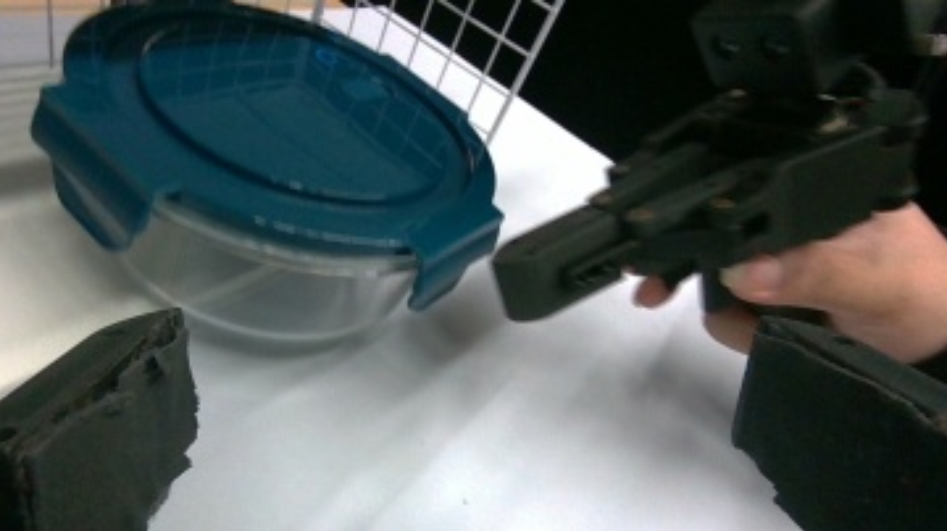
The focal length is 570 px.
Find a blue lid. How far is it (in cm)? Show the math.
Location: (222, 111)
Edge pixels: (39, 100), (494, 188)
Size in pixels = √((494 - 39)² + (188 - 100)²) = 463 px
Physical size ≈ 15.8 cm
Depth = focal length × physical size / size in pixels = 570 × 15.8 / 463 = 19.5 cm
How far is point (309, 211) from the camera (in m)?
0.18
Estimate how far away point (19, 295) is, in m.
0.18
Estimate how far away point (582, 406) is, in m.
0.27
